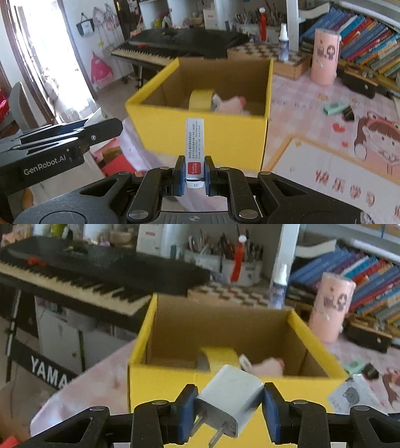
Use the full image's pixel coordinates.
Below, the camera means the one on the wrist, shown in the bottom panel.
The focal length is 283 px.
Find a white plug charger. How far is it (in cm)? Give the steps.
Pixel: (231, 403)
Edge pixels: (201, 391), (248, 421)
Size in the image = sqrt((248 - 201)^2 + (421 - 391)^2) = 56 px
Physical size: about 2.7 cm
Distance from the camera = focal length * physical size / size in the image = 283 * 2.7 / 56 = 13.6 cm
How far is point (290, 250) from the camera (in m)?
0.744
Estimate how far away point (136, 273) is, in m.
0.778
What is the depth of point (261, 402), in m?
0.137
